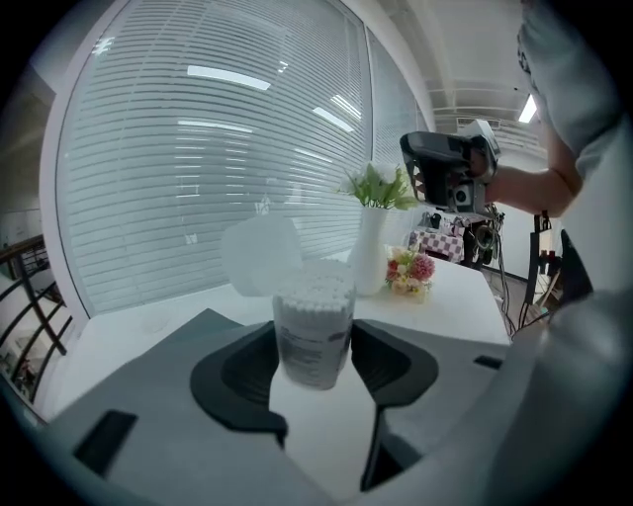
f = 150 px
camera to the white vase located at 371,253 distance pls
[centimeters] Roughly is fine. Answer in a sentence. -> The z-distance from the camera to the white vase located at 371,253 is 32 cm.
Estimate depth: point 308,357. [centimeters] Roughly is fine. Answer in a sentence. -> Relative to the camera, point 308,357 sits at a depth of 7 cm.
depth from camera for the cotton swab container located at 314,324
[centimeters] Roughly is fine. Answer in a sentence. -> The estimated depth of the cotton swab container located at 314,324 from the camera is 7 cm.
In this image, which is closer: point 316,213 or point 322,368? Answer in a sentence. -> Checking point 316,213 against point 322,368, the one with less depth is point 322,368.
